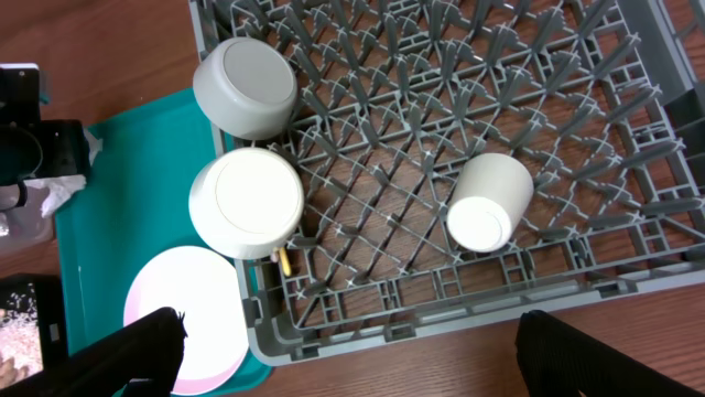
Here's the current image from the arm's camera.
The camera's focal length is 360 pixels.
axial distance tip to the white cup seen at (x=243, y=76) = 32 cm
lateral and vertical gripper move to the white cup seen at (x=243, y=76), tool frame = Left: 11 cm and up: 3 cm
